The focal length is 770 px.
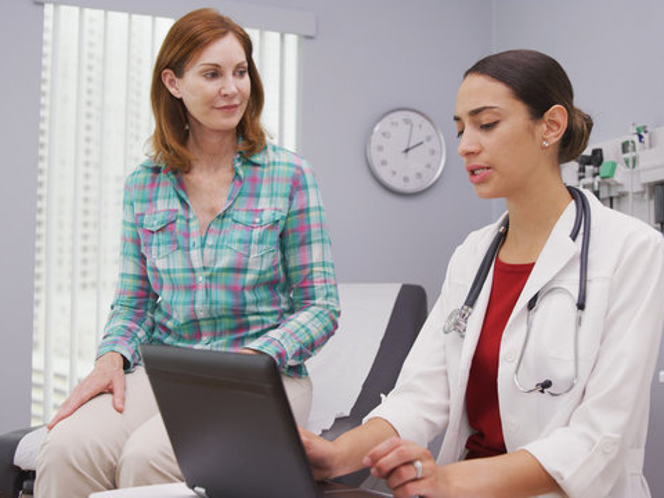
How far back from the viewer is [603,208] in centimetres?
120

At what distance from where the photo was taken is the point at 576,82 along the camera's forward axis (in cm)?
294

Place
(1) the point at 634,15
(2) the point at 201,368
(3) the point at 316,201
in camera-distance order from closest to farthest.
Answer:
(2) the point at 201,368 < (3) the point at 316,201 < (1) the point at 634,15

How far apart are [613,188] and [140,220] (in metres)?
1.66

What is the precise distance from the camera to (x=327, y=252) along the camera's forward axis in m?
1.62

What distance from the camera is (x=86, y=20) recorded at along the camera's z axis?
3.00 m

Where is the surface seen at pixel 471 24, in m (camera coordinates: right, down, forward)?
(0.65, -1.05, 3.57)

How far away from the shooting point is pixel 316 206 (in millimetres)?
1621

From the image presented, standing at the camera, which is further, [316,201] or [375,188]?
[375,188]

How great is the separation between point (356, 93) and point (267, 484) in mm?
2701

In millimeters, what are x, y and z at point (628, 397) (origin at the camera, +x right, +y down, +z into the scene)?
(398, 199, 1020)

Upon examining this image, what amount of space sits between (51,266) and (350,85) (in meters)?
1.44

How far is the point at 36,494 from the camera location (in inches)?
53.9

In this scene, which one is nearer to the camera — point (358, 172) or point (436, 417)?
point (436, 417)

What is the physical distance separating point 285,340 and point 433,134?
2.18 metres

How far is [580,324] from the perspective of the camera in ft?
3.59

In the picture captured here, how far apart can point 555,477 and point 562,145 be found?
21.3 inches

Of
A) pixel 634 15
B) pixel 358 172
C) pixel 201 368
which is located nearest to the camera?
pixel 201 368

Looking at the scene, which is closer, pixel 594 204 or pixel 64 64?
pixel 594 204

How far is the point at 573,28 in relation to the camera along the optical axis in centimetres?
297

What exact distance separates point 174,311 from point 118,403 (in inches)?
8.5

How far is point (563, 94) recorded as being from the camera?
1.21 m

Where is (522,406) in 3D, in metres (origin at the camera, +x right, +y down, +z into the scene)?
(0.28, 0.23, 1.11)
